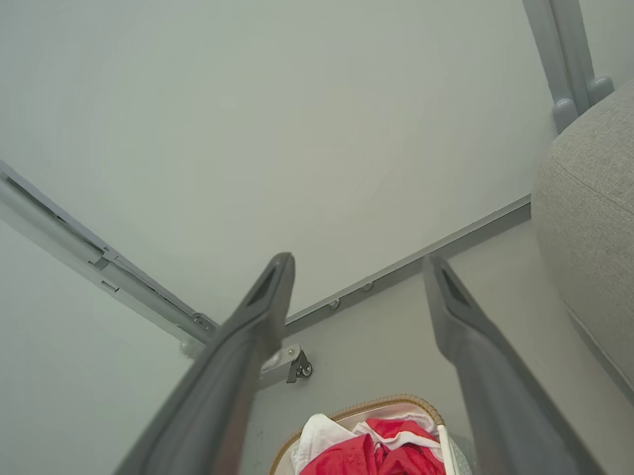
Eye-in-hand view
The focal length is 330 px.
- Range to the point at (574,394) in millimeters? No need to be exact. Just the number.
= 425
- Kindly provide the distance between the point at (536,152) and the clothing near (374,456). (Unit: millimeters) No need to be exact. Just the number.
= 609
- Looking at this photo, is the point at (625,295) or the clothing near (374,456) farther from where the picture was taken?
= clothing near (374,456)
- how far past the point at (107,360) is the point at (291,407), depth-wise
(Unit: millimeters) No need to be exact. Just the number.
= 130
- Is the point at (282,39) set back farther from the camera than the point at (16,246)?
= no
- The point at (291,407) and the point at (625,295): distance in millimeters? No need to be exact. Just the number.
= 717
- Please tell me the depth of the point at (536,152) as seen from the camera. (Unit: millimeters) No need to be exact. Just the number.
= 597
